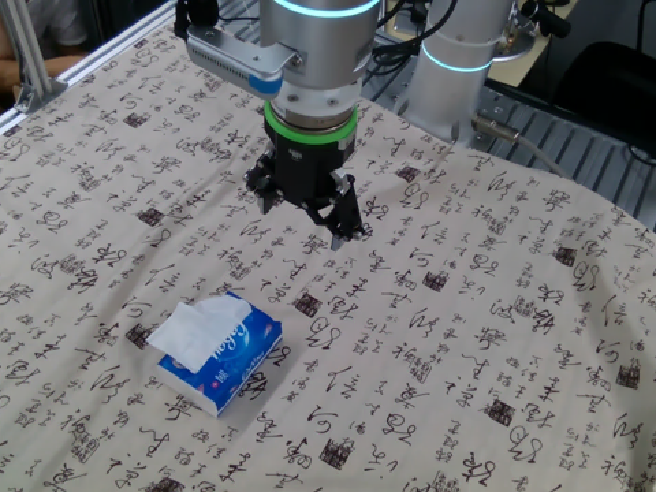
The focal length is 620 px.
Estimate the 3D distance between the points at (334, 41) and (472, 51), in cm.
56.2
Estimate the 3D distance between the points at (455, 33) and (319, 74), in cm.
53.5
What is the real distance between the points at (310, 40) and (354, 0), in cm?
4.6
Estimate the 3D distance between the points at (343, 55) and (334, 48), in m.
0.012
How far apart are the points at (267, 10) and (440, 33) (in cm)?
56.3
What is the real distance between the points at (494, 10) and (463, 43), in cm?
6.7
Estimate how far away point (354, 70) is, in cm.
52.2
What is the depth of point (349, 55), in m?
0.503
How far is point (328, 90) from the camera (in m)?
0.524
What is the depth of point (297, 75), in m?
0.513
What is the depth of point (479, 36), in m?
0.967
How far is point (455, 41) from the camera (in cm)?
97.9
